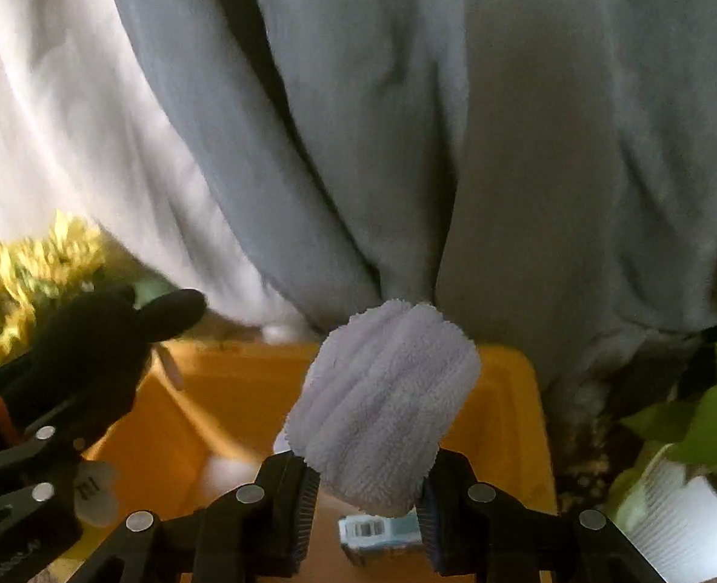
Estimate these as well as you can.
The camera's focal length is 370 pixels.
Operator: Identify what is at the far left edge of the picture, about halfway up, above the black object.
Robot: It is a bunch of yellow flowers.
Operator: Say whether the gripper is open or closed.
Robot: The gripper is partly closed, with something held between its jaws.
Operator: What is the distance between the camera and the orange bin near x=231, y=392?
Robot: 26 centimetres.
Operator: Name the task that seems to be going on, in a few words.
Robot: Moving a rolled cloth over a bin.
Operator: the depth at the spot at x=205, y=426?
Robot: 29 centimetres.
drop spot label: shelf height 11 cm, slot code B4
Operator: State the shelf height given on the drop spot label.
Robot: The shelf height is 11 cm.
